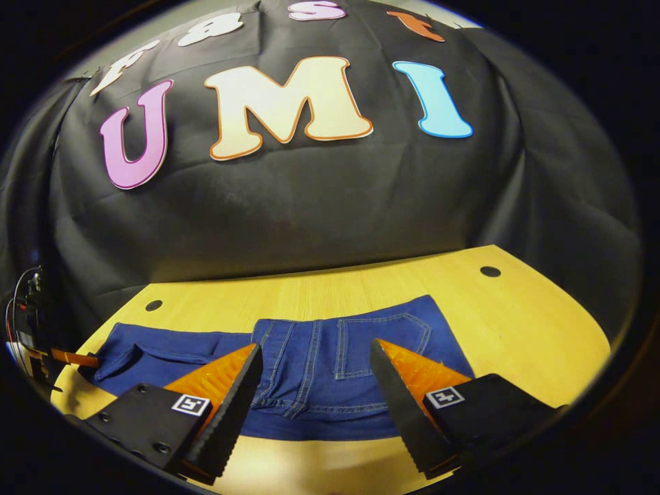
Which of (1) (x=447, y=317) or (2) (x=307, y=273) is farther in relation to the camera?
(2) (x=307, y=273)

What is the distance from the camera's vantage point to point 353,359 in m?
0.257

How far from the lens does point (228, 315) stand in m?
0.431

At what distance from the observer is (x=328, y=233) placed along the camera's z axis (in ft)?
1.750

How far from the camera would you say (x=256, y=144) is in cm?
42.3

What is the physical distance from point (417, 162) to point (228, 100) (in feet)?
1.605

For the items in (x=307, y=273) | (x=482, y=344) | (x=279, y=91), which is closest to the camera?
(x=482, y=344)

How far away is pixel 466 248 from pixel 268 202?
588 mm

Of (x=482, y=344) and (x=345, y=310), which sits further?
(x=345, y=310)

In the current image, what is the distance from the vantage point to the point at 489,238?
585mm

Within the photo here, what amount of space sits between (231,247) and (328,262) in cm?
25.9

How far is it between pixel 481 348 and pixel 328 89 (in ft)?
2.174

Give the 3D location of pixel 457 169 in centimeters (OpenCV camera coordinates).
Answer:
(34.0, -23.4, 47.8)

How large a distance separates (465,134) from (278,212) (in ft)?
1.832

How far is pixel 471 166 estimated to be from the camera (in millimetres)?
475

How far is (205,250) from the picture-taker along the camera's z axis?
528 mm

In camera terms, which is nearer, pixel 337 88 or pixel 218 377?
pixel 218 377

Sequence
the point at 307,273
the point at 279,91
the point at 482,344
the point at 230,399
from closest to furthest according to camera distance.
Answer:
the point at 230,399 < the point at 482,344 < the point at 279,91 < the point at 307,273

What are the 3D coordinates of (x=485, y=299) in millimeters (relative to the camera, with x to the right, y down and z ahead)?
(323, 116, 358)

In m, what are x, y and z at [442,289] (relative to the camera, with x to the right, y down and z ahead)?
(0.246, 0.100, 0.427)

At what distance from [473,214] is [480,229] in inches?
2.83

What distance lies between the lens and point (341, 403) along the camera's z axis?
0.636 feet

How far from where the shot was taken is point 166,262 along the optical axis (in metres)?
0.534
